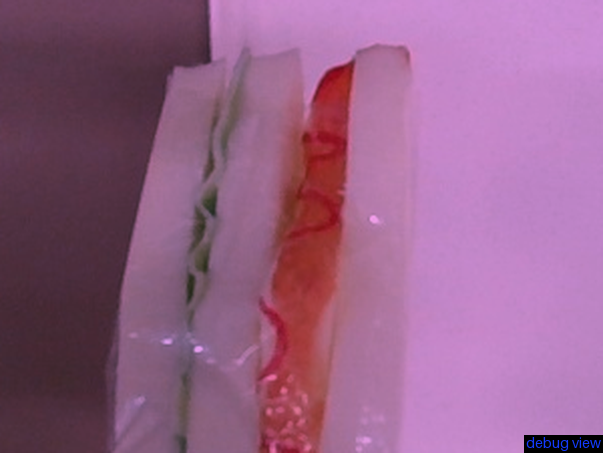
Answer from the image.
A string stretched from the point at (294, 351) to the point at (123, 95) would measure 8 inches.
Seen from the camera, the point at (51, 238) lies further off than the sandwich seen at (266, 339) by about 8 inches.
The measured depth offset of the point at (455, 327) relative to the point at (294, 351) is 8 inches.
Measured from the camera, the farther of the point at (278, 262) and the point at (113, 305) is the point at (113, 305).
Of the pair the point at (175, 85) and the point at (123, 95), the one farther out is the point at (123, 95).
